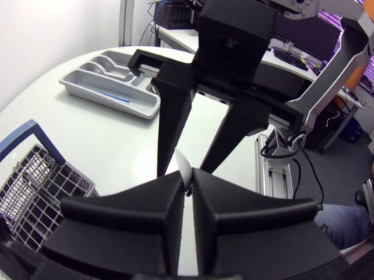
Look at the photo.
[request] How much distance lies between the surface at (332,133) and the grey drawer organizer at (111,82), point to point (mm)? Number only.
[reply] 1955
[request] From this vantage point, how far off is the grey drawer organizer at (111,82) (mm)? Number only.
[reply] 497
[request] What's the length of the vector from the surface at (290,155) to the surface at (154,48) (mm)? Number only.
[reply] 807
